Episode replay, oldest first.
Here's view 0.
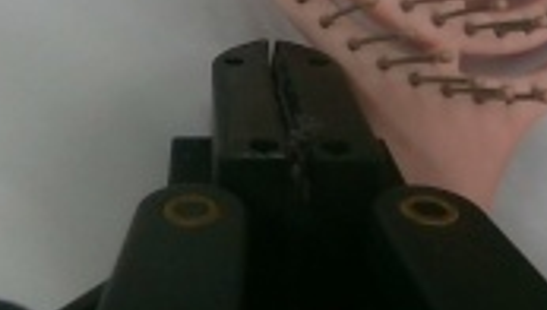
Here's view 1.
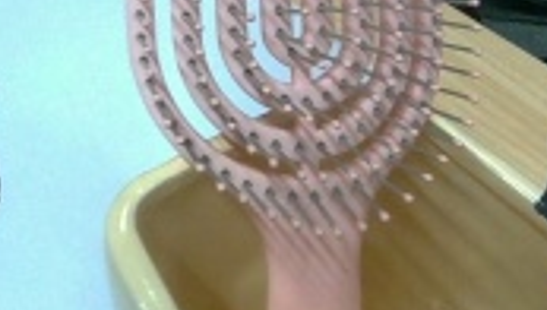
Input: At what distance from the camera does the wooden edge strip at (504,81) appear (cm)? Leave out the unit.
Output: 36.7
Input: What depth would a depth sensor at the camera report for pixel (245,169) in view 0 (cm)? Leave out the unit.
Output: 7.7
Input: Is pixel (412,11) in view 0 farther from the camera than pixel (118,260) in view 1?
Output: No
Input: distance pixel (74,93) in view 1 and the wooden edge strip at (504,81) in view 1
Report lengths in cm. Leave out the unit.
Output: 22.0
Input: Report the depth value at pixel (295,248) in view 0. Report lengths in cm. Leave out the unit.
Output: 7.8
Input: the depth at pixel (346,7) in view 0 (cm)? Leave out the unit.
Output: 9.5
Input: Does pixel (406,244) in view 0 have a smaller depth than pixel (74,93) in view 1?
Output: Yes
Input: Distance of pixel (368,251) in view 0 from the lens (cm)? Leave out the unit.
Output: 7.6
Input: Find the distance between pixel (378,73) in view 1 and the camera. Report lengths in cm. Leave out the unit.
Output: 13.8
